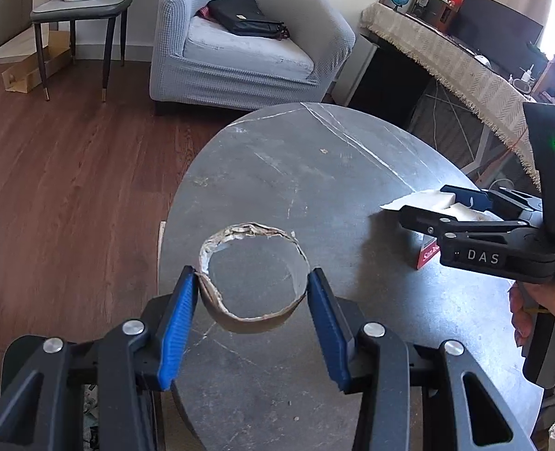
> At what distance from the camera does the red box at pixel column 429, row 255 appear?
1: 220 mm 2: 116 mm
1
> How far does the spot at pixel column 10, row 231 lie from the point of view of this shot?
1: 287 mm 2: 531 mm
2
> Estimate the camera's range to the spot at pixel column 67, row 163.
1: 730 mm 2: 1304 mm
1
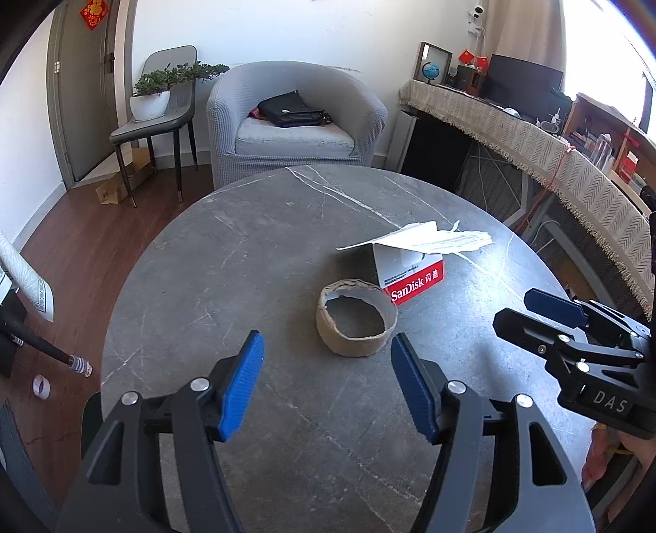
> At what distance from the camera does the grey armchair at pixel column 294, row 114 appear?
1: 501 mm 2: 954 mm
2
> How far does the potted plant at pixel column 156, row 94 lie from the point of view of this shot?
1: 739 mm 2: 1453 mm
1
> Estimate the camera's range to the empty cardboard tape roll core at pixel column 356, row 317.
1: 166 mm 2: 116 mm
1
